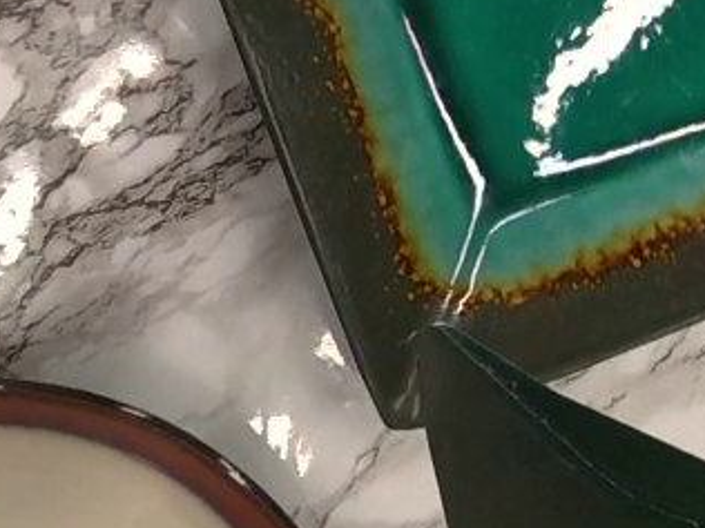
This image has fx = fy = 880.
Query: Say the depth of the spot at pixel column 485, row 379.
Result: 120 mm.
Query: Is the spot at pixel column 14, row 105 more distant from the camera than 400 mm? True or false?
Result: False.
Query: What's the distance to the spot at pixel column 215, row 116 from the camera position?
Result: 228 mm.
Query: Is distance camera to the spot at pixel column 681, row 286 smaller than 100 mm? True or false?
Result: False.
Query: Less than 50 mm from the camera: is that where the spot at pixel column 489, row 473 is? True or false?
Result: False.
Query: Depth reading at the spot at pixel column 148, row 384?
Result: 238 mm.
